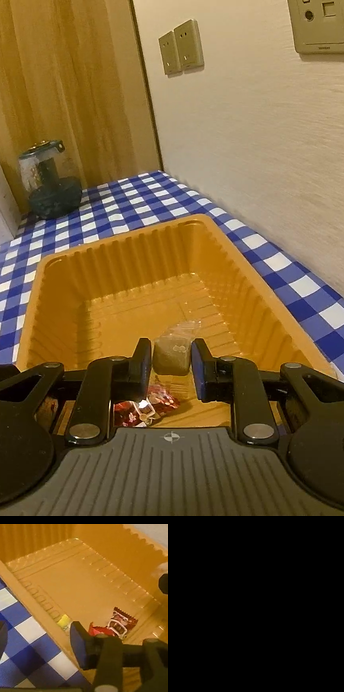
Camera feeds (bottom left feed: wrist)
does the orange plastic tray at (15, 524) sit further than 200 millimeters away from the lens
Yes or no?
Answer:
yes
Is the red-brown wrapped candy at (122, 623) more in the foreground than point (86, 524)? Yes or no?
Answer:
yes
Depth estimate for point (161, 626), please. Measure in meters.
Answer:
Point (161, 626) lies at roughly 0.293 meters from the camera.
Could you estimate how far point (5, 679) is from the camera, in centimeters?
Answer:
The depth of point (5, 679) is 20.8 centimeters.
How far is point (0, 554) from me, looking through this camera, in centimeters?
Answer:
Point (0, 554) has a depth from the camera of 28.8 centimeters.
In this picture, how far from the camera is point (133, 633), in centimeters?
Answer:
From the lens, point (133, 633) is about 27.8 centimeters away.
